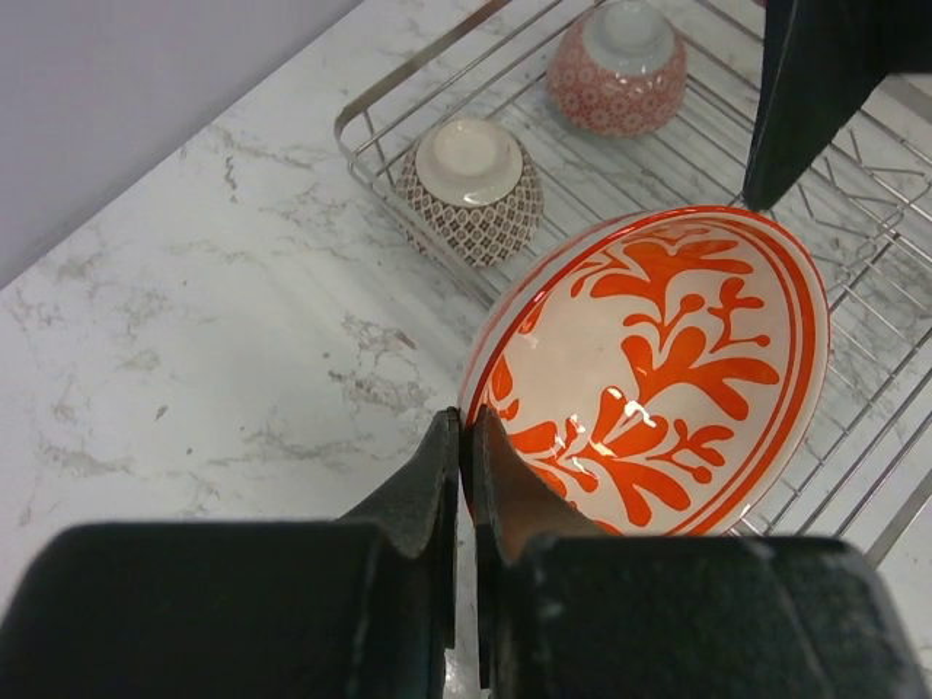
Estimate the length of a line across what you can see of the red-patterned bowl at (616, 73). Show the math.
True size ~ 10.8 cm
Edge pixels: (548, 69), (686, 69)
Size in pixels = 686 - 548 = 138 px
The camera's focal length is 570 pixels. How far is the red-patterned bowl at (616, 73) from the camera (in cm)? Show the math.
Depth = focal length * true size / size in pixels = 570 * 10.8 / 138 = 44.6 cm
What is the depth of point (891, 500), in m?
0.41
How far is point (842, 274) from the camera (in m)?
0.46
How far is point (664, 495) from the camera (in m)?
0.19
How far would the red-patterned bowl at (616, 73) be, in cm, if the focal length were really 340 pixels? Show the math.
Depth = focal length * true size / size in pixels = 340 * 10.8 / 138 = 26.6 cm
